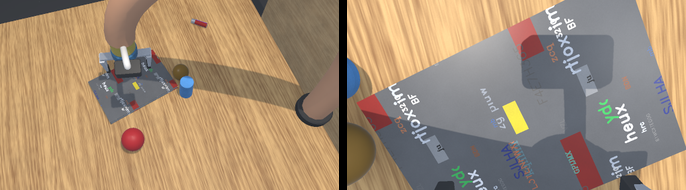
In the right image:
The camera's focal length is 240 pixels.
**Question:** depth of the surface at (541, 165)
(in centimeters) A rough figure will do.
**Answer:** Approximately 19 centimeters

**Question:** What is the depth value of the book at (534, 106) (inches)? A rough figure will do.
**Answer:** Approximately 7 inches

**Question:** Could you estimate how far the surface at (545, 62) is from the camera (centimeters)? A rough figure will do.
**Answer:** Approximately 17 centimeters

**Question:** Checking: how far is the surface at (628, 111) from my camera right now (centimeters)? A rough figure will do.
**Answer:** Approximately 18 centimeters

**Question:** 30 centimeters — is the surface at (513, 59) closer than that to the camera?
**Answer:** Yes

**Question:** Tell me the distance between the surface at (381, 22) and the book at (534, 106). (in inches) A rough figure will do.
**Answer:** Approximately 5 inches

